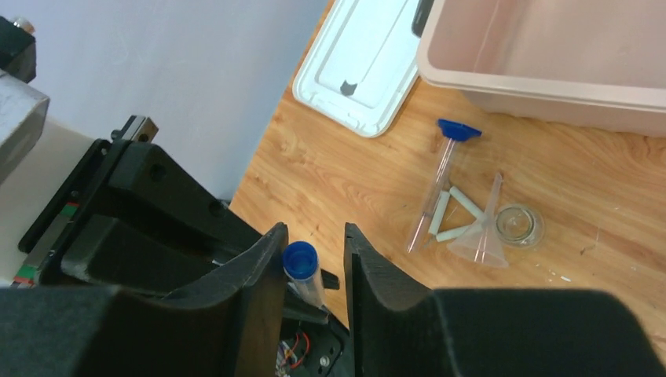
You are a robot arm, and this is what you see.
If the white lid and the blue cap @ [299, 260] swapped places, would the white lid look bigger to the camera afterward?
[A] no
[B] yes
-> [B] yes
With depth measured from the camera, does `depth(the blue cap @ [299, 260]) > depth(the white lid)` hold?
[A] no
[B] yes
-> [A] no
